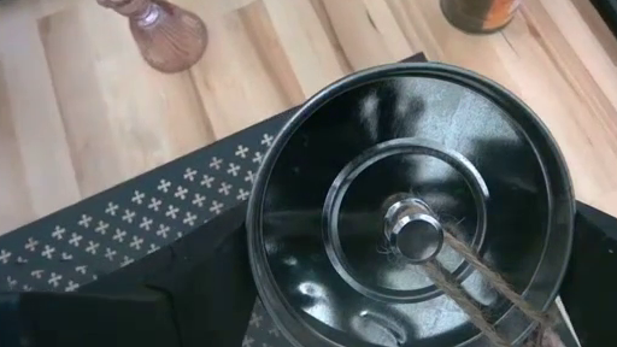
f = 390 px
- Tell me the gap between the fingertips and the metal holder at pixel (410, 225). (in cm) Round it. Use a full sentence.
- From the fingertips, the distance to the metal holder at pixel (410, 225) comes to 2 cm.
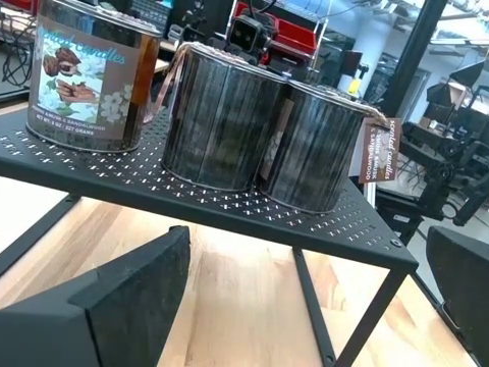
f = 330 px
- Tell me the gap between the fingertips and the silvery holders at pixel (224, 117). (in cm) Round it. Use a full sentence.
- From the fingertips, the distance to the silvery holders at pixel (224, 117) comes to 15 cm.
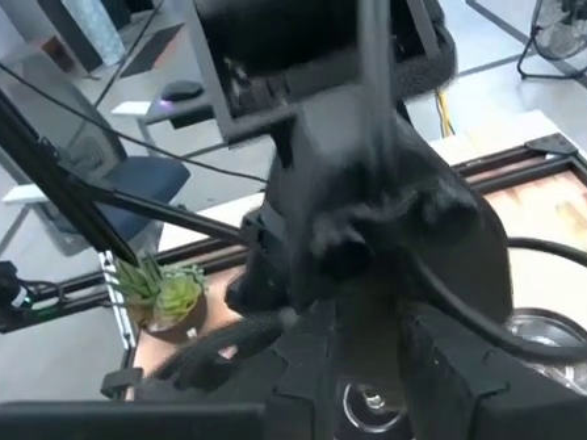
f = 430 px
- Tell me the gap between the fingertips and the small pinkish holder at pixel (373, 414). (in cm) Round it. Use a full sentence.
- From the fingertips, the distance to the small pinkish holder at pixel (373, 414) comes to 17 cm.
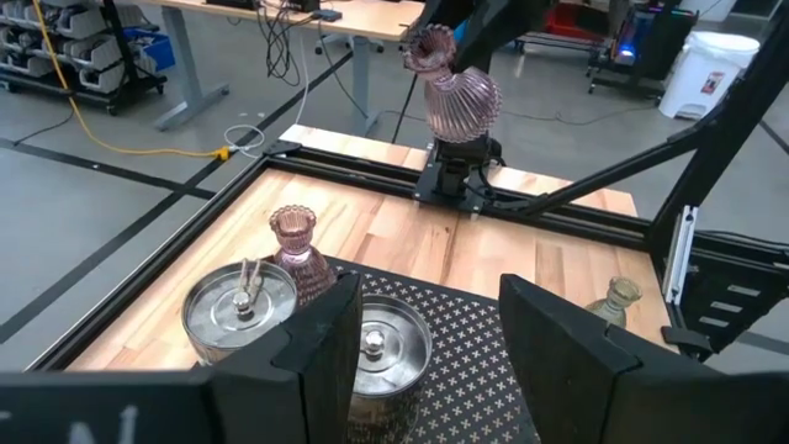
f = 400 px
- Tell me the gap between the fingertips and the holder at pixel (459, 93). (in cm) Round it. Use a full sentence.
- From the fingertips, the distance to the holder at pixel (459, 93) comes to 22 cm.
